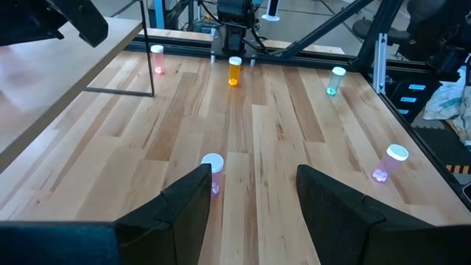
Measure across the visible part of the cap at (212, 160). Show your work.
Physical size ≈ 2.8 cm
Edge pixels: (205, 154), (221, 168)
Size in the image = √((221 − 205)² + (168 − 154)²) = 21 px
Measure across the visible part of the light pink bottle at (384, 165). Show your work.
Physical size ≈ 6.5 cm
Edge pixels: (373, 178), (403, 147)
Size in the image = √((403 − 373)² + (178 − 147)²) = 43 px
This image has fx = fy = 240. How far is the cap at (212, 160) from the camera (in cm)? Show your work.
Distance from the camera = focal length × physical size / size in the image = 240 × 2.8 / 21 = 32.0 cm
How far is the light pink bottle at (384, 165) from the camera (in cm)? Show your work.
Distance from the camera = focal length × physical size / size in the image = 240 × 6.5 / 43 = 36.3 cm
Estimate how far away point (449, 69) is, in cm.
66.3
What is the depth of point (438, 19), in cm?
172.0
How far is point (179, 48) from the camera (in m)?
0.639
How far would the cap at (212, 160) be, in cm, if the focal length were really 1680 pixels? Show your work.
Distance from the camera = focal length × physical size / size in the image = 1680 × 2.8 / 21 = 224.0 cm
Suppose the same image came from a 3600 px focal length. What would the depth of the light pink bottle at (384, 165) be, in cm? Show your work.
Distance from the camera = focal length × physical size / size in the image = 3600 × 6.5 / 43 = 544.2 cm
